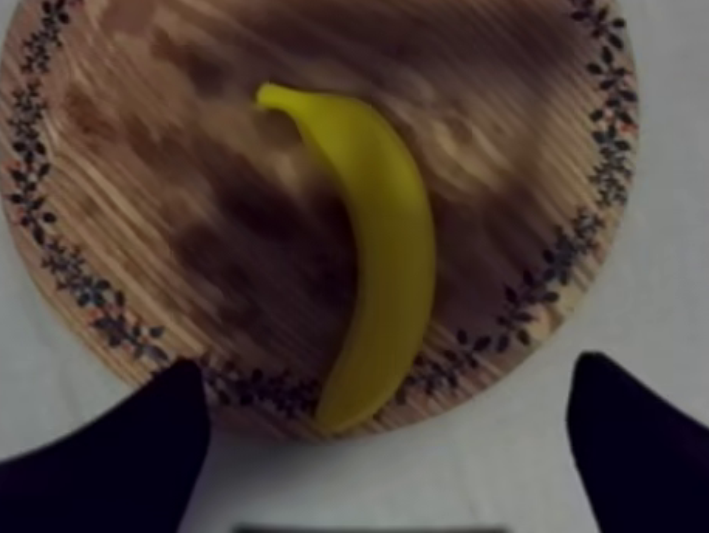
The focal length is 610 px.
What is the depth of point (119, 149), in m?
0.244
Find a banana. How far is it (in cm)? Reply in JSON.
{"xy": [349, 135], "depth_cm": 23.0}
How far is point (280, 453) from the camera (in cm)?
26.8
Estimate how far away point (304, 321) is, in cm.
25.9
